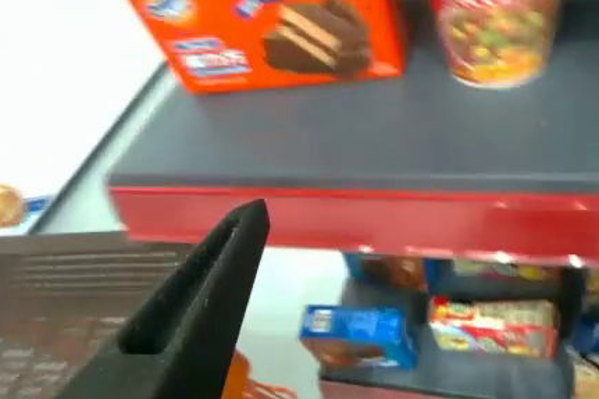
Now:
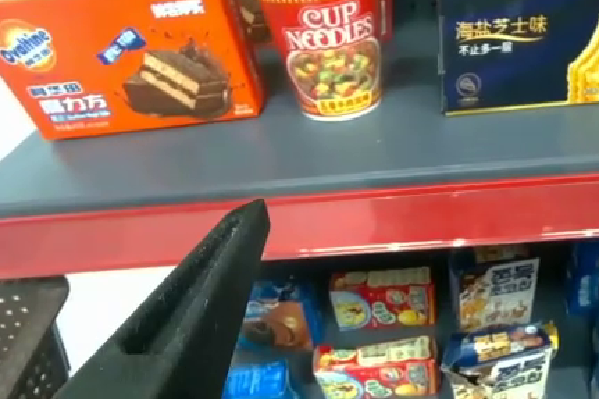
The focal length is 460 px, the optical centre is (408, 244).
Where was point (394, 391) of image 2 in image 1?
[507, 349]
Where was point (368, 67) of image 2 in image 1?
[543, 27]
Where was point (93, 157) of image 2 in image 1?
[233, 118]
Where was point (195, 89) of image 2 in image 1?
[333, 46]
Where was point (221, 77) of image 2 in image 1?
[363, 31]
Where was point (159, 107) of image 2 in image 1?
[296, 64]
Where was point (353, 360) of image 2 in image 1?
[470, 317]
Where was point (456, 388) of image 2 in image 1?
[580, 368]
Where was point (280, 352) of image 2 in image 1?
[396, 290]
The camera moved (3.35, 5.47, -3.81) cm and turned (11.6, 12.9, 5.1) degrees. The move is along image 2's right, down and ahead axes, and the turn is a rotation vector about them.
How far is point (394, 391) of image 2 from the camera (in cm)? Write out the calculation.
In image 1: (507, 349)
Lens distortion: small
Corrected for the turn = (507, 349) rotated by (-11.6, -12.9, -5.1) degrees = (418, 444)
Disparity in y = 444 - 391 = 53 px
Pixels from centre = 444 - 244 = 200 px
Depth = (focal length * move down - pixels from centre * move ahead) / disparity = (460 * 5.47 - 200 * (-3.81)) / 53 = (2516.2 - (-762)) / 53 = 3278.2 / 53 = 61.9 cm
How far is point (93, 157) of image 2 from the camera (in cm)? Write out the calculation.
In image 1: (233, 118)
Lens distortion: small
Corrected for the turn = (233, 118) rotated by (-11.6, -12.9, -5.1) degrees = (102, 227)
Disparity in y = 227 - 157 = 70 px
Pixels from centre = 227 - 244 = -17 px
Depth = (focal length * move down - pixels from centre * move ahead) / disparity = (460 * 5.47 - (-17) * (-3.81)) / 70 = (2516.2 - 64.77) / 70 = 2451.43 / 70 = 35.0 cm
